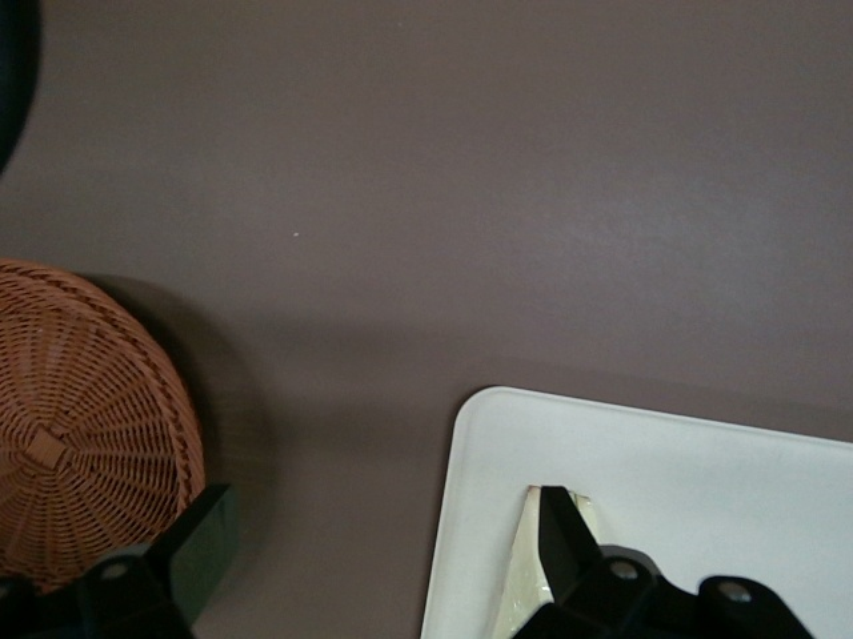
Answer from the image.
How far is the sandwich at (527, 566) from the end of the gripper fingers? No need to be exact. Approx. 27 centimeters
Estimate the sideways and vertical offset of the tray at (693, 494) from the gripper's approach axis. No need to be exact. 20 centimeters right / 10 centimeters down
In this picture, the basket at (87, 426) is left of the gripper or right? Left
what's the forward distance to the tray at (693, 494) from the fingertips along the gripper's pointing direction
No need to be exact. Approx. 19 centimeters
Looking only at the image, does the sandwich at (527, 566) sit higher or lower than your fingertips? Lower
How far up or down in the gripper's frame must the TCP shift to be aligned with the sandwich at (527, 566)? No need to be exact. 16 centimeters down
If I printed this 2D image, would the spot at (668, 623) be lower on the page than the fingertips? Yes
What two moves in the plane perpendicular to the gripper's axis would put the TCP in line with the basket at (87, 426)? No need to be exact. 25 centimeters left / 6 centimeters down
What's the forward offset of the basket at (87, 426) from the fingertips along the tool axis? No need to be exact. Approx. 23 centimeters
